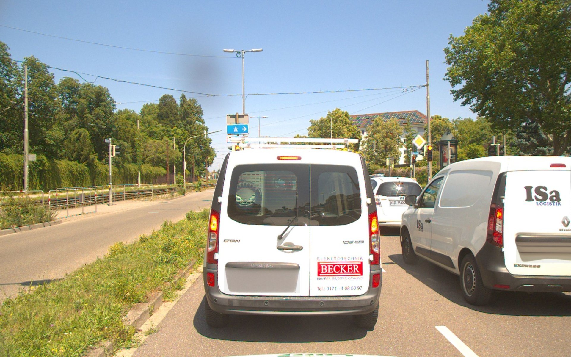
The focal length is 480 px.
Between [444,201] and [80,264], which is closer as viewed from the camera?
[444,201]

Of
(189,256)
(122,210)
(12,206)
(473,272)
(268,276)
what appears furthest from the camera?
(122,210)

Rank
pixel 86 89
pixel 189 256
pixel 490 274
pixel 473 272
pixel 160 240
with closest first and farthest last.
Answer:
pixel 490 274 < pixel 473 272 < pixel 189 256 < pixel 160 240 < pixel 86 89

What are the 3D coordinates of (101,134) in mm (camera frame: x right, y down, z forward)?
(-27161, -5679, 69245)

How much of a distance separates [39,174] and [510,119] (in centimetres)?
4309

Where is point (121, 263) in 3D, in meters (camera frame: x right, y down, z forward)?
(-2.57, 1.28, 7.32)

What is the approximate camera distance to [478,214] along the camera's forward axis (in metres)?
5.88

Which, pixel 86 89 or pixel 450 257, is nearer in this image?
pixel 450 257

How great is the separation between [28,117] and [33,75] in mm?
4308

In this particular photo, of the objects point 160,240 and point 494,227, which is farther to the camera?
point 160,240

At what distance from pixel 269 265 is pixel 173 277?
264 cm

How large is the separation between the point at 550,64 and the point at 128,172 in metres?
57.7

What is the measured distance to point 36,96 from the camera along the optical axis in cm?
4180

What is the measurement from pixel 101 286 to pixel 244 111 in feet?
76.2

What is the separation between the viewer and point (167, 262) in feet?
23.4

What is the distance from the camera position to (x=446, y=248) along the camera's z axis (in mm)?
6827

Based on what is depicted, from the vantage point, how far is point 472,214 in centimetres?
604

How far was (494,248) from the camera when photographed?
215 inches

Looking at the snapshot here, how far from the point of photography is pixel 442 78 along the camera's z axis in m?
41.0

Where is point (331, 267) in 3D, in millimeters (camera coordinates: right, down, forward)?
(378, 802, 4383)

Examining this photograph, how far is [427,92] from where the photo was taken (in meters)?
40.5

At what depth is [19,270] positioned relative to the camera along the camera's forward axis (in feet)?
26.1

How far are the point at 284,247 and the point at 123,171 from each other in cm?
6945
